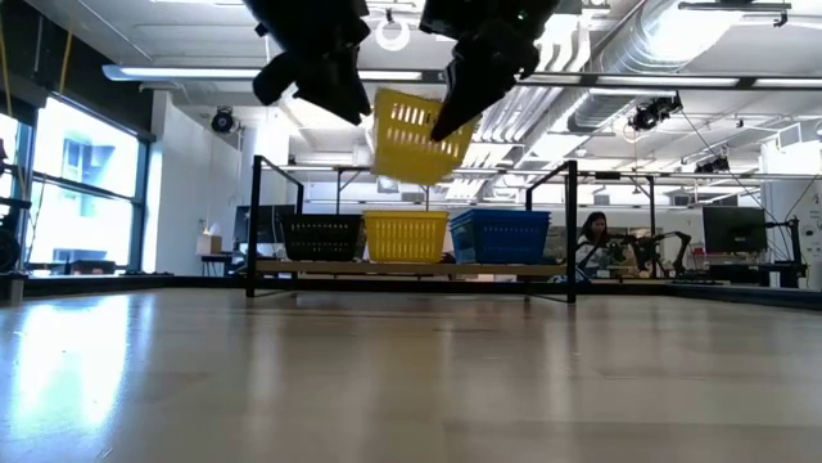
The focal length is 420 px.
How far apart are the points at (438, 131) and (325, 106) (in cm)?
14.1
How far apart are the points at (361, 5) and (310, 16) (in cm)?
5.4
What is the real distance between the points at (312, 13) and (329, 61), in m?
0.075
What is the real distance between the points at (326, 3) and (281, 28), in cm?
6.1
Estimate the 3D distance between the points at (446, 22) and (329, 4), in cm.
11.8
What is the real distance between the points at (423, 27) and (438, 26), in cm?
2.5
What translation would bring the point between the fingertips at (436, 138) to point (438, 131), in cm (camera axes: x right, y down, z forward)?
0.2, -0.5, -0.7
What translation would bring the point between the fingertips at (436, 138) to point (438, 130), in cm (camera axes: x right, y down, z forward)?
0.2, -0.6, -0.7
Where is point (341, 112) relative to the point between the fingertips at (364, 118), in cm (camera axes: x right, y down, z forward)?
-2.4, -0.2, -2.0
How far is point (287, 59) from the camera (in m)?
0.391
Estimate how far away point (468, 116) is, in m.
0.423
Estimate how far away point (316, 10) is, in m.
0.420
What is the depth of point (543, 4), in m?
0.398
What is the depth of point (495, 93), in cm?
40.2
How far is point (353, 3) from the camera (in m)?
0.419
